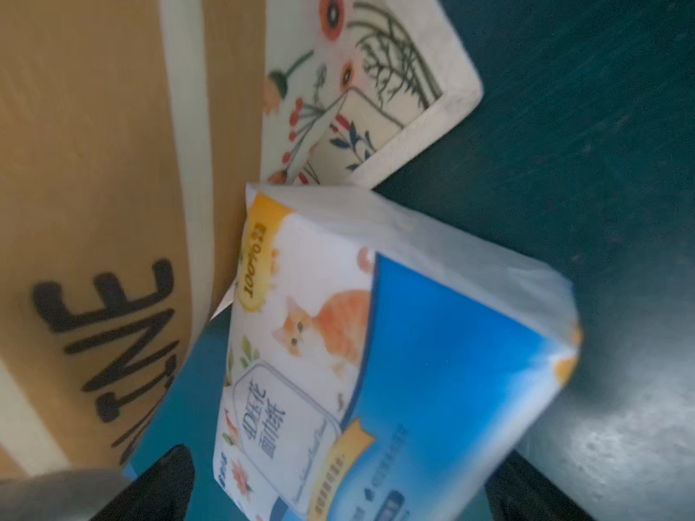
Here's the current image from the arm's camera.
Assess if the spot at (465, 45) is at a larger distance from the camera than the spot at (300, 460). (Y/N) Y.
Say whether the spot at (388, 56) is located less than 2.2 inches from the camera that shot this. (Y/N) N.
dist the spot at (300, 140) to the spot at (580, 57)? Around 3.5 inches.
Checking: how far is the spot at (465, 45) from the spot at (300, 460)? Around 5.7 inches.
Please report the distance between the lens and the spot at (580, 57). Around 3.8 inches.
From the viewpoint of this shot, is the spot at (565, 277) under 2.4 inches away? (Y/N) N.
